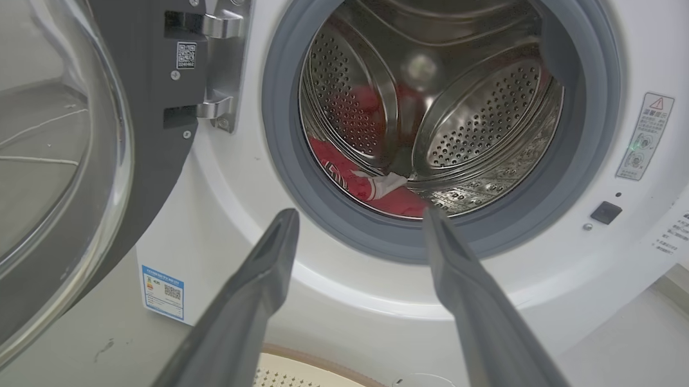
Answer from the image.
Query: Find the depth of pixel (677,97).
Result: 24.7 centimeters
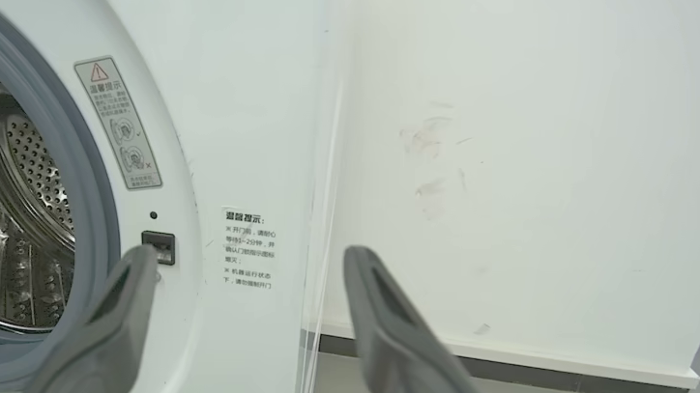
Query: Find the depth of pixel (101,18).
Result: 25.2 centimeters
